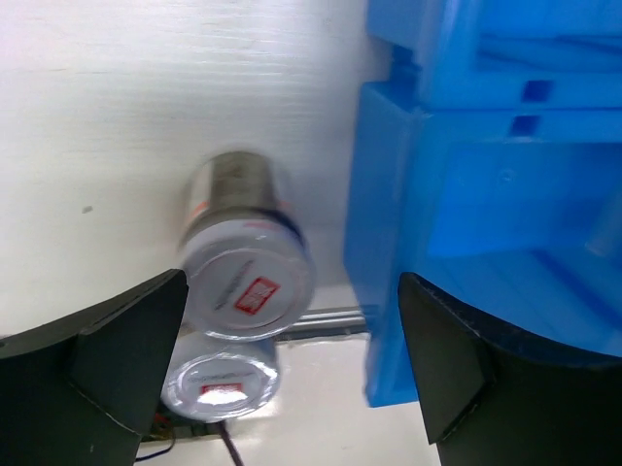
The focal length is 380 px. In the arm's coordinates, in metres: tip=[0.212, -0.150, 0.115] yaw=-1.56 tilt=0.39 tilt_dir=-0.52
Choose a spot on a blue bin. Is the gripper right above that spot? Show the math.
Blue bin: pixel (493, 204)
Going straight down, the gripper lands at: (285, 262)
Offset right in the picture: about 0.166 m
Offset up in the picture: about -0.033 m, ignoring height (the point only appears above the landing spot because of the viewpoint)
Picture right, in the arm's axes = (cos(yaw), sin(yaw)) = (cos(-1.56), sin(-1.56)) = (0.011, -1.000)
Picture up, in the arm's axes = (-sin(yaw), cos(yaw)) = (1.000, 0.011)
Move = offset right * picture right + offset up * picture up = 0.166 * (0.011, -1.000) + (-0.033) * (1.000, 0.011) = (-0.031, -0.166) m
New position = tip + move = (0.212, -0.150) + (-0.031, -0.166) = (0.181, -0.316) m
Length of the move = sqrt((-0.031)^2 + (-0.166)^2) = 0.169 m
Lined up (within 0.02 m)? 0.169 >= 0.02, so no
